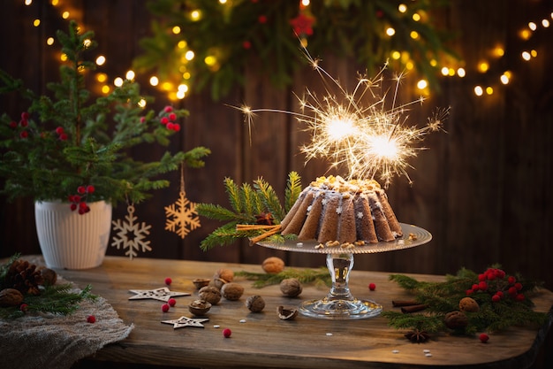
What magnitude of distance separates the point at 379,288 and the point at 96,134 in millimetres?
1057

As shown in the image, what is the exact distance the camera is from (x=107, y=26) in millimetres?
2717

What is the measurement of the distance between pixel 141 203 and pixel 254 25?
31.4 inches

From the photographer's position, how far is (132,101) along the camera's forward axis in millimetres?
2217

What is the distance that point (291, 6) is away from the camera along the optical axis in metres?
2.51

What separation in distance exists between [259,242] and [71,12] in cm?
145

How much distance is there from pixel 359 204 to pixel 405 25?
0.93 meters

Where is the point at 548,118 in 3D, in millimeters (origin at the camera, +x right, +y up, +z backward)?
(909, 222, -2451)

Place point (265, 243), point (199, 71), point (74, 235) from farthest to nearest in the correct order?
point (199, 71) → point (74, 235) → point (265, 243)

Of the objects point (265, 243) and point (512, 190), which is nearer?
point (265, 243)

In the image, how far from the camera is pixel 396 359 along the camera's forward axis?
143cm

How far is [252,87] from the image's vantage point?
263 centimetres

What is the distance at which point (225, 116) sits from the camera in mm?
2676

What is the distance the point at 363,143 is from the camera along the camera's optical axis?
209cm

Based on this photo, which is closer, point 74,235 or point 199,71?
point 74,235

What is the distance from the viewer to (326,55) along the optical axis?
2.56 meters

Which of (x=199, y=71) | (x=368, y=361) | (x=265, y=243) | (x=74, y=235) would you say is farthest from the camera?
(x=199, y=71)

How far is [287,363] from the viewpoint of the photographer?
1.45 m

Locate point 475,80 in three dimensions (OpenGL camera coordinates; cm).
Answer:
(68, 35, -249)

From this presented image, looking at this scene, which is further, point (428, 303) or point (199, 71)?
point (199, 71)

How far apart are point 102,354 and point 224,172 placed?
49.2 inches

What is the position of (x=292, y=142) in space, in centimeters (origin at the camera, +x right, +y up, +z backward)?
(6, 15, -263)

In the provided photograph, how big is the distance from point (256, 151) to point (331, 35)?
49cm
